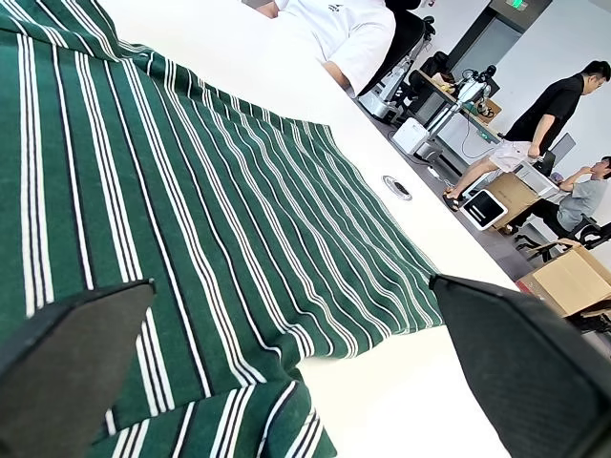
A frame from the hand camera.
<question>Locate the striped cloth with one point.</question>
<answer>x=191, y=219</answer>
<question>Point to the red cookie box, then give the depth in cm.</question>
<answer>red cookie box not found</answer>
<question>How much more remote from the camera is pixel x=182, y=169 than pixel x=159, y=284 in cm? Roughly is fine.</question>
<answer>7 centimetres</answer>
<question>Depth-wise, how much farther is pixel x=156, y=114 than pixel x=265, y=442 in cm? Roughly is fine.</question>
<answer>13 centimetres</answer>
